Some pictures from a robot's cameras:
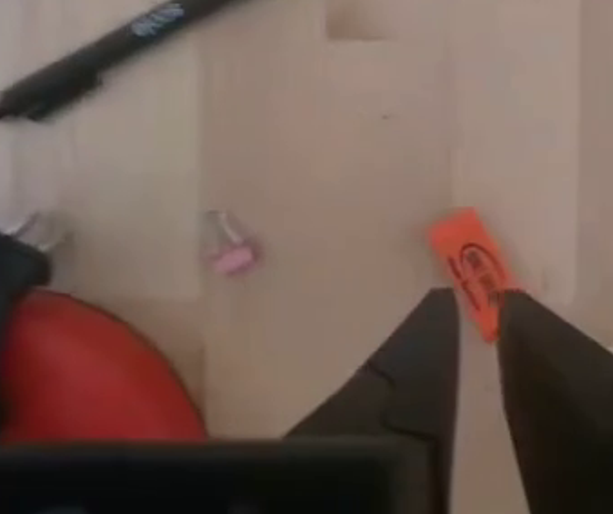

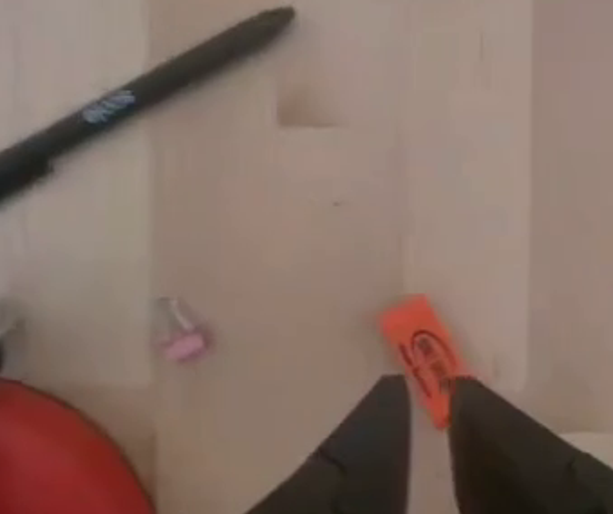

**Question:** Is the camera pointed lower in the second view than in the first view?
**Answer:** no

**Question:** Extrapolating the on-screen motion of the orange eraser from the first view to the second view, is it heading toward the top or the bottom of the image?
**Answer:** the bottom

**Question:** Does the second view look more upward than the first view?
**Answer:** yes

